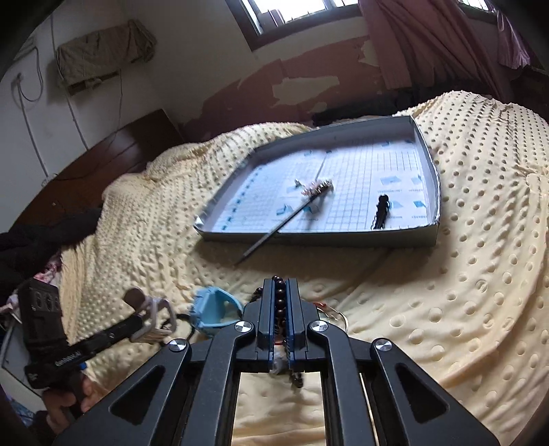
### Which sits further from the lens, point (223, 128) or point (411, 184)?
Point (223, 128).

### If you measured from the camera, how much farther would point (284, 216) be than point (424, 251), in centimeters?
12.9 cm.

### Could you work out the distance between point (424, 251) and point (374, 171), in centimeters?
14.5 cm.

